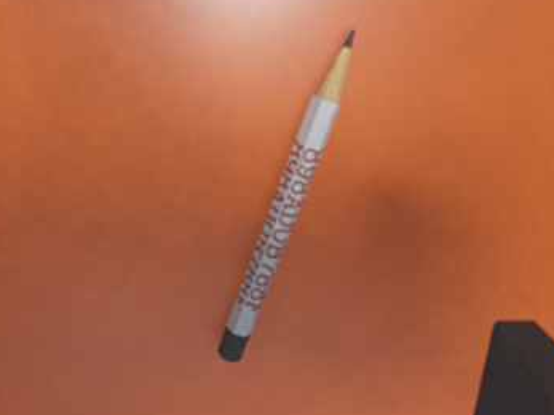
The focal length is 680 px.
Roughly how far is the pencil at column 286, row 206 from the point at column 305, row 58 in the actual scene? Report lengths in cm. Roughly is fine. roughly 5 cm
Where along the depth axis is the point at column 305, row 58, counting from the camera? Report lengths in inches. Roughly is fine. 8 in or so.
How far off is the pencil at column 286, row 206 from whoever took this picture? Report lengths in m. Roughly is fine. Looks like 0.22 m.
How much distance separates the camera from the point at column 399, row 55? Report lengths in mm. Approximately 209 mm.
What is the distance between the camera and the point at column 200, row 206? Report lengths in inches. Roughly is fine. Depth: 9 in.
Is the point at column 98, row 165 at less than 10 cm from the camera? No.
